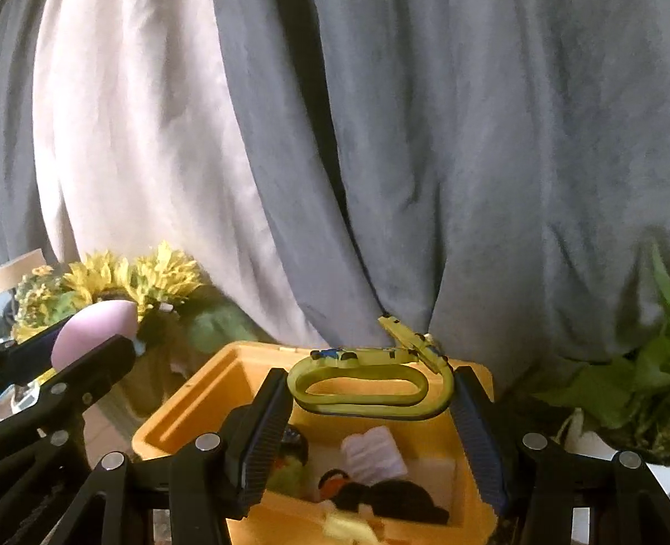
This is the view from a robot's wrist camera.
Please report the distance between the lens and the surface at (440, 330). (Unit: inches) Number only.
12.7
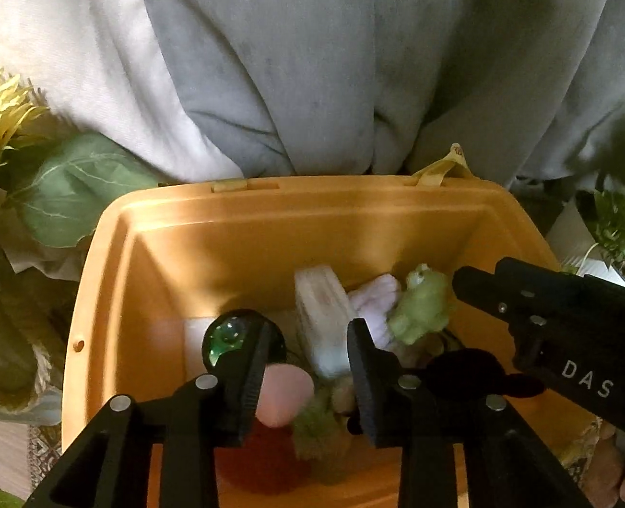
Please report the distance between the lens and the surface at (467, 111). (Unit: inches) Number only.
6.6
